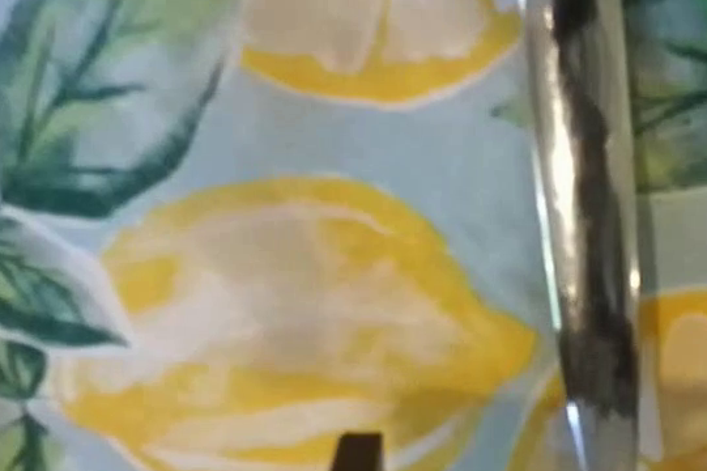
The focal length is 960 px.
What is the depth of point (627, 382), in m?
0.173
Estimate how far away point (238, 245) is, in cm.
17.0
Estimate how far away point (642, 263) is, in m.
0.169
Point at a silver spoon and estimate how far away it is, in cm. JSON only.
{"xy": [592, 170], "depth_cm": 16.0}
